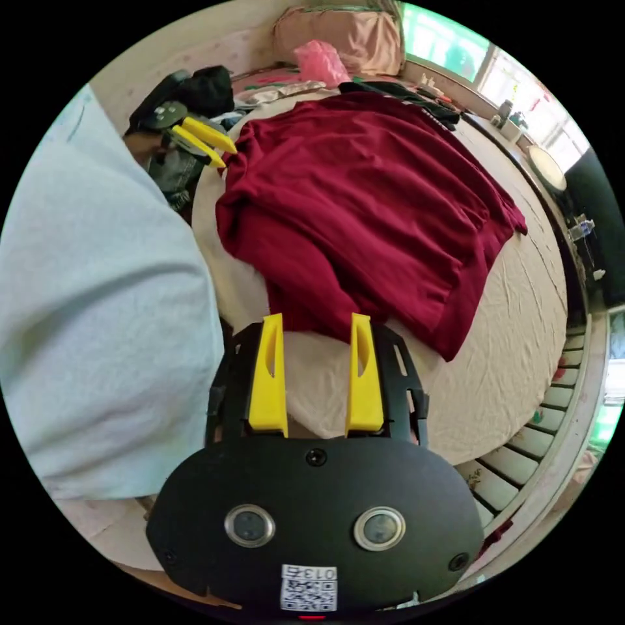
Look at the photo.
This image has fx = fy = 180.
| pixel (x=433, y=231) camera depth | 22.7 centimetres |
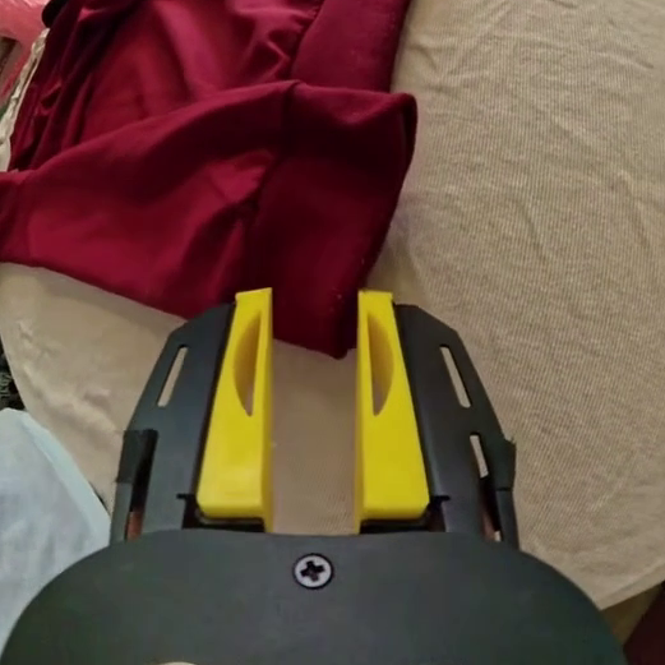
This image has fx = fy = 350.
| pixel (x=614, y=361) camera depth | 12.7 centimetres |
